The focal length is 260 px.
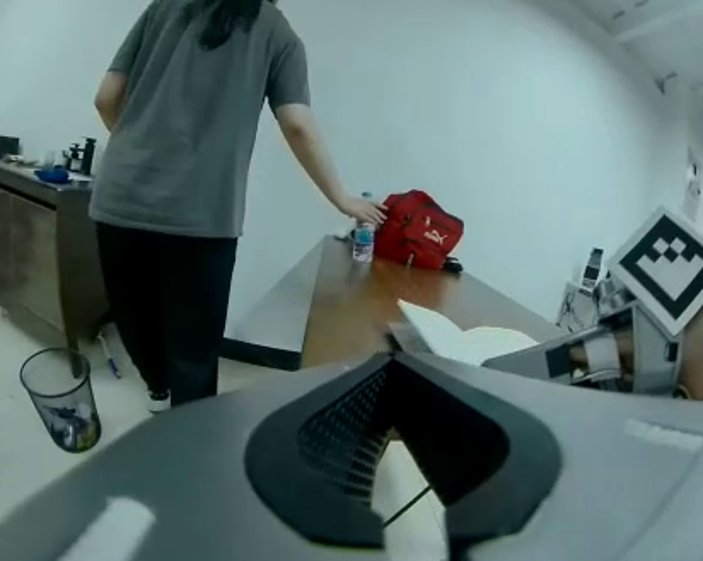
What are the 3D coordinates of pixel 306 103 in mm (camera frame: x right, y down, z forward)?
(-117, -410, 514)

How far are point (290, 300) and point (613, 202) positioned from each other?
6.899ft

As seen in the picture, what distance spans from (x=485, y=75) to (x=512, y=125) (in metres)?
0.29

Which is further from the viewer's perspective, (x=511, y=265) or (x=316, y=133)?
(x=511, y=265)

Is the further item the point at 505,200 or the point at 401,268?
the point at 505,200

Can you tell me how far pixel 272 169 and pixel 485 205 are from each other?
100.8cm

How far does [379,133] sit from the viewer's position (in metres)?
0.98

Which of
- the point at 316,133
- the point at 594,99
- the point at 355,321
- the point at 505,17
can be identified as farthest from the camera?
the point at 594,99

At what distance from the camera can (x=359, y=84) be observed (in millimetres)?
906

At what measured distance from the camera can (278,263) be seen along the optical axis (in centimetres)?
113.6

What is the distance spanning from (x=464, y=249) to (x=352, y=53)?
1.06 meters

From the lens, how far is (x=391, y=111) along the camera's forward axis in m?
0.95

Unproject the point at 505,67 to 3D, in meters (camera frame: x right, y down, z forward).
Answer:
(0.775, -1.070, 0.883)

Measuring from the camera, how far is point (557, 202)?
1128 mm

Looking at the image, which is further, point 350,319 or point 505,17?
point 505,17

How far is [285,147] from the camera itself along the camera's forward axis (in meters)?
0.98

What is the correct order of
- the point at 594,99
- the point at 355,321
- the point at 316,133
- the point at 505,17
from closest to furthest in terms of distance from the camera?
the point at 355,321 → the point at 316,133 → the point at 505,17 → the point at 594,99

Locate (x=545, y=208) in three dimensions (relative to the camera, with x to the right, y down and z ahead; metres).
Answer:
(1.059, -0.362, 1.136)

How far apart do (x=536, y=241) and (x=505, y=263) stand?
23.5 centimetres

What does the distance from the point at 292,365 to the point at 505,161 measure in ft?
4.88

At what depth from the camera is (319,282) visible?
535 millimetres

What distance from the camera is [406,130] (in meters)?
0.98

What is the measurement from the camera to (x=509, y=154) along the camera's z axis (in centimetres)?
103.4
